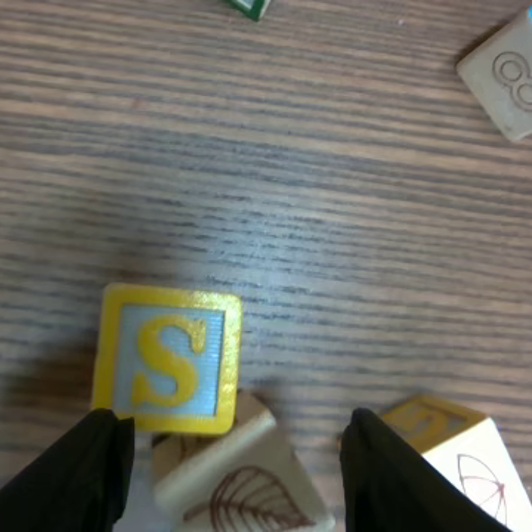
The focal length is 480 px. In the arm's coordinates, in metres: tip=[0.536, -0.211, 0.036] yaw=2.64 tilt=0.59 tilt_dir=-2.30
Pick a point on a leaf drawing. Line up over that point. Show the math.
Leaf drawing: pixel (235, 486)
Going straight down, the gripper lands at: (212, 432)
Offset right in the picture ≈ 0.005 m
Offset up in the picture ≈ -0.012 m
Picture right, in the arm's axes = (cos(yaw), sin(yaw)) = (cos(2.64), sin(2.64)) = (-0.877, 0.481)
Picture up, in the arm's axes = (-sin(yaw), cos(yaw)) = (-0.481, -0.877)
Move = offset right × picture right + offset up × picture up = 0.005 × (-0.877, 0.481) + (-0.012) × (-0.481, -0.877) = (0.001, 0.013) m
Target = tip + move = (0.536, -0.211) + (0.001, 0.013) = (0.537, -0.198) m
Distance to move = √(0.001² + 0.013²) = 0.013 m
Lined up to begin with (within 0.02 m)? 0.013 < 0.02, so yes
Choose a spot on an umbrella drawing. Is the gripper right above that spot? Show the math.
Umbrella drawing: pixel (457, 461)
Going straight down, the gripper lands at: (212, 432)
Offset right in the picture ≈ 0.056 m
Offset up in the picture ≈ -0.009 m
Picture right, in the arm's axes = (cos(yaw), sin(yaw)) = (cos(2.64), sin(2.64)) = (-0.877, 0.481)
Picture up, in the arm's axes = (-sin(yaw), cos(yaw)) = (-0.481, -0.877)
Move = offset right × picture right + offset up × picture up = 0.056 × (-0.877, 0.481) + (-0.009) × (-0.481, -0.877) = (-0.045, 0.035) m
Target = tip + move = (0.536, -0.211) + (-0.045, 0.035) = (0.491, -0.176) m
Distance to move = √((-0.045)² + 0.035²) = 0.057 m
Lined up (within 0.02 m)? 0.057 ≥ 0.02, so no
